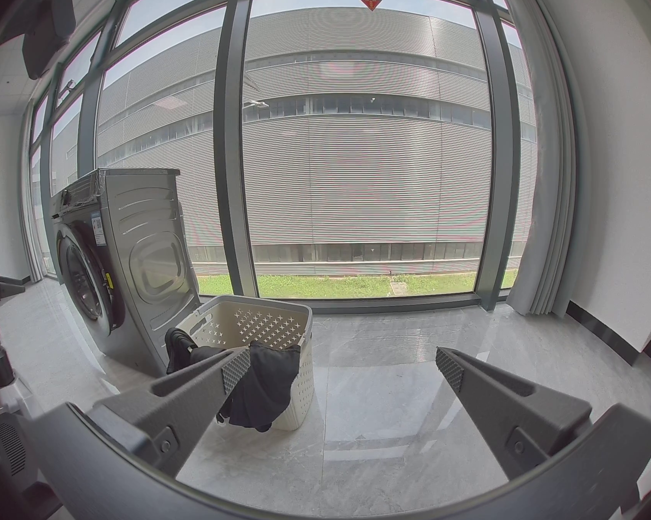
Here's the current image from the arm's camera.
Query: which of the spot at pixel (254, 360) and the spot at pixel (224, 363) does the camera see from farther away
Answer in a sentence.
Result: I think the spot at pixel (254, 360).
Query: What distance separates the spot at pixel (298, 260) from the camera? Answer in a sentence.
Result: It's 113.4 cm away.
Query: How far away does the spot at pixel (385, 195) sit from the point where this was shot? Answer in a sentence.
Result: The spot at pixel (385, 195) sits about 97.7 cm away.
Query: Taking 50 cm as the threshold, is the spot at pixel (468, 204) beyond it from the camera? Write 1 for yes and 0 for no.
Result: 1
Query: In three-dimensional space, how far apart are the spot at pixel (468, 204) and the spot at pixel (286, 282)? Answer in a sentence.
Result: That's roughly 116.3 cm.
